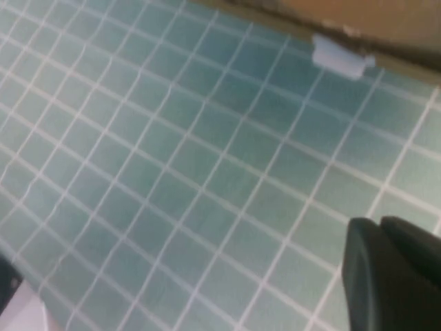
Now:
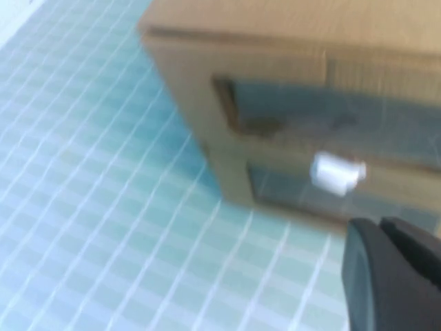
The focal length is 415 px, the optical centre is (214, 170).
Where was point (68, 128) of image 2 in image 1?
out of view
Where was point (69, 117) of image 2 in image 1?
out of view
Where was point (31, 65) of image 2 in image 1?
out of view
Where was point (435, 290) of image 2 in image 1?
on the gripper
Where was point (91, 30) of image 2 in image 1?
out of view
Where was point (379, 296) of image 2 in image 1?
on the gripper
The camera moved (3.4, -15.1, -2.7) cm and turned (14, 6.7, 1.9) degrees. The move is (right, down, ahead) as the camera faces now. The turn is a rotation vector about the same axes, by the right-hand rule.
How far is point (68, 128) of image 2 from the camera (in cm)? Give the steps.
In image 1: out of view, so can't triangulate
Depth: about 66.4 cm
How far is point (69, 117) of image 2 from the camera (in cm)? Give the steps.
In image 1: out of view, so can't triangulate
Depth: about 67.8 cm
